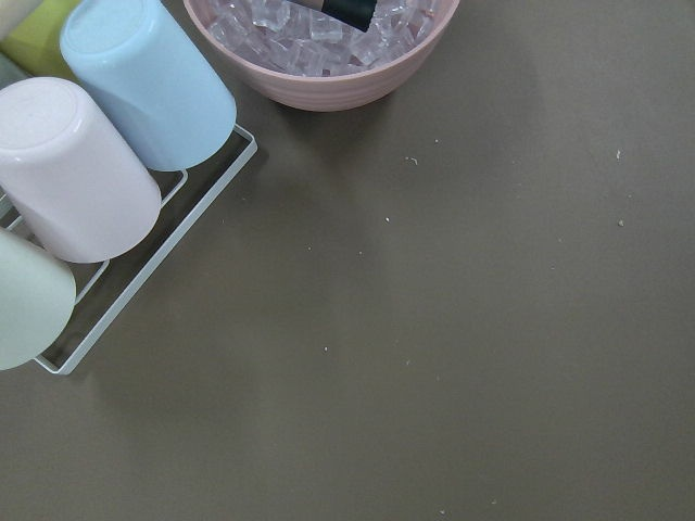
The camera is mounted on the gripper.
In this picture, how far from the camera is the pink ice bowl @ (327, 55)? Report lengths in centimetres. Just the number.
38.0
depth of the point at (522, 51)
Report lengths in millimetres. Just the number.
436
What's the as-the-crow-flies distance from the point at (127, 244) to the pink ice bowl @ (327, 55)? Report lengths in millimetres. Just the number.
202
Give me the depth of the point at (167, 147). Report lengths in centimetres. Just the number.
29.9
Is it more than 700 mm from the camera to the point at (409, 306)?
Nope.
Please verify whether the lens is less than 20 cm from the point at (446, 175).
Nope.
